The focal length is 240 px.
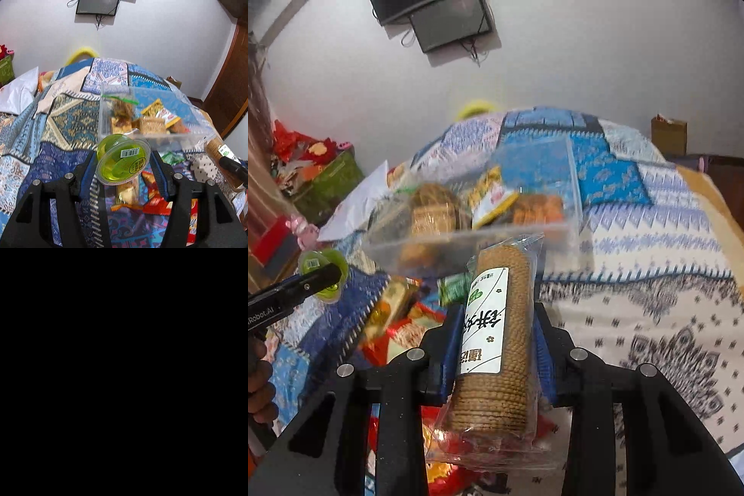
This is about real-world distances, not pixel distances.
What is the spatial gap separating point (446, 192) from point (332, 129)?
1.701 metres

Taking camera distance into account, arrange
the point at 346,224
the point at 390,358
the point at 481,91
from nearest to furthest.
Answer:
1. the point at 390,358
2. the point at 346,224
3. the point at 481,91

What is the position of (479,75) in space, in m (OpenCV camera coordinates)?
(-0.091, -0.954, 1.044)

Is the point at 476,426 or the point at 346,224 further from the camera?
the point at 346,224

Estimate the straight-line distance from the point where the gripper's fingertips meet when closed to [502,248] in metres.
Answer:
0.040

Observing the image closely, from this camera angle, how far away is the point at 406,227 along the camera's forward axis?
0.331 metres

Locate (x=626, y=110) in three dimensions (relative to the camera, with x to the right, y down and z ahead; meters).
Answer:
(0.759, -0.806, 1.056)

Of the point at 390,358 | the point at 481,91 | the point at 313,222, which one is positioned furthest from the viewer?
the point at 313,222

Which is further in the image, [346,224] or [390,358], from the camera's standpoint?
[346,224]

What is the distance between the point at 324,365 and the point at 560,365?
0.299m

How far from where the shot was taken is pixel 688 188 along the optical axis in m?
0.257

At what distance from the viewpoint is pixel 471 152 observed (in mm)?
474

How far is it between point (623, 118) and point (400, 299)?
1.467 m

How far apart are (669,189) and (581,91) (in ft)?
3.677

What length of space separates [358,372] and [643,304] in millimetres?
196

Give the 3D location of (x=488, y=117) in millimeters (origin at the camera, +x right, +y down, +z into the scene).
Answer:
(-19, -330, 535)

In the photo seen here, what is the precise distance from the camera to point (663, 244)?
0.201 meters

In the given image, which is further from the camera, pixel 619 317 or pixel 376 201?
pixel 376 201

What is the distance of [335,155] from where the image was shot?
4.257 feet

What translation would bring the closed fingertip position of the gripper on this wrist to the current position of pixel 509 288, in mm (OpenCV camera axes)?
(6, -21, -21)

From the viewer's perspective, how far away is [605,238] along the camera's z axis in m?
0.238

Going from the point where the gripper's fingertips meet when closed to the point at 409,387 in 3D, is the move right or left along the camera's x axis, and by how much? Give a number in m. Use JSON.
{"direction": "left", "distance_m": 0.026}

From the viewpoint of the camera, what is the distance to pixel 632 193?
0.892ft

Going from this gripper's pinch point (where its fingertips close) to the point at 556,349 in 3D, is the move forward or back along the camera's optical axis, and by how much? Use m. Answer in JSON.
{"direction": "back", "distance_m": 0.050}

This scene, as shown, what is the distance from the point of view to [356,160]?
1492 millimetres

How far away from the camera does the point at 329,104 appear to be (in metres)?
1.131

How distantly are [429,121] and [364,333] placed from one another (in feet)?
4.546
